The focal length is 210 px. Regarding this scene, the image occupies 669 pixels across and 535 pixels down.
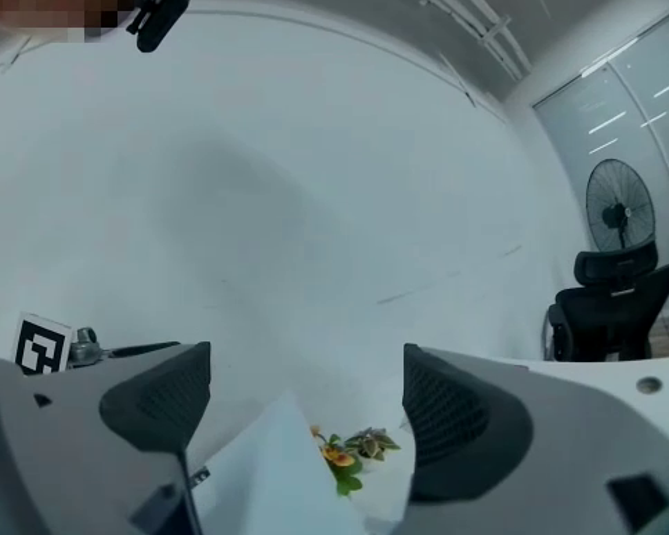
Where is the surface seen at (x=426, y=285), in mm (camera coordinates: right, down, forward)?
(236, 48, 528)

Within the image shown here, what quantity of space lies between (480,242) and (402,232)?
15.74 inches

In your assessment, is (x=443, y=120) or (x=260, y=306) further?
(x=443, y=120)

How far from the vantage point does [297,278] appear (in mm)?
383

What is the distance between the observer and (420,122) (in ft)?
2.226

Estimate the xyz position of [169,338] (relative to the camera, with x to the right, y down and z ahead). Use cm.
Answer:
(-26.1, 12.2, 27.1)

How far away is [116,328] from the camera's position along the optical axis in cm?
23.0

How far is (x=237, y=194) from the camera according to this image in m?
0.351

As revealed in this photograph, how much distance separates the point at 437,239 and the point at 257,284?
499mm

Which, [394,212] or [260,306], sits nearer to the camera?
[260,306]

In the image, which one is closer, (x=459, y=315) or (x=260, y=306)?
(x=260, y=306)

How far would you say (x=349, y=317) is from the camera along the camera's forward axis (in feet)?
1.372

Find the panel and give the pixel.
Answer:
(263, 495)

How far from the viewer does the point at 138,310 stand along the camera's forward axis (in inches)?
9.94

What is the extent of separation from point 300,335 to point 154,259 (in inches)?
11.41

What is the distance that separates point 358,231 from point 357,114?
0.384 meters

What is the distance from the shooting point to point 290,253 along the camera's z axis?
0.384 meters

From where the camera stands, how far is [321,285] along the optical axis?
402 mm
